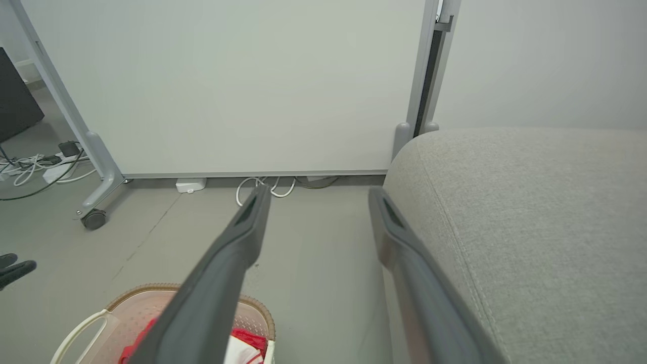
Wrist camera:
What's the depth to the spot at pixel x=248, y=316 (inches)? 15.8in.
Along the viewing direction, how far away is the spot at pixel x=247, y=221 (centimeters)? 8.5cm.
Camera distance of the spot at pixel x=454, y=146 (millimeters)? 365mm.
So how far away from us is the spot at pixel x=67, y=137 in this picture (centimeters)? 132.8cm.
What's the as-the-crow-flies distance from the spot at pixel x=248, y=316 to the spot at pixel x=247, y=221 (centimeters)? 39.0cm.
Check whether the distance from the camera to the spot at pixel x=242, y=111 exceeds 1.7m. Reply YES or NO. NO.
